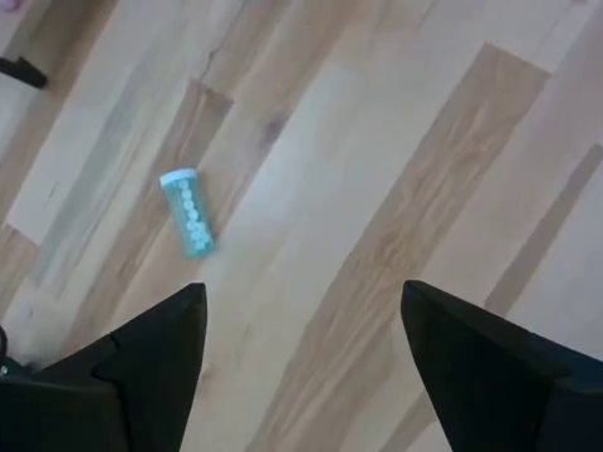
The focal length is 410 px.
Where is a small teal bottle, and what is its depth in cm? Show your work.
Location: (180, 181)
Edge pixels: (175, 170), (204, 256)
Size in the image = sqrt((204 - 175)**2 + (256 - 170)**2) = 91 px
Physical size ~ 6.6 cm
Distance = focal length * physical size / size in the image = 410 * 6.6 / 91 = 29.7 cm
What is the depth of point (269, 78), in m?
0.301
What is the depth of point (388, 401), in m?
0.280
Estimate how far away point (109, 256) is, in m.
0.329
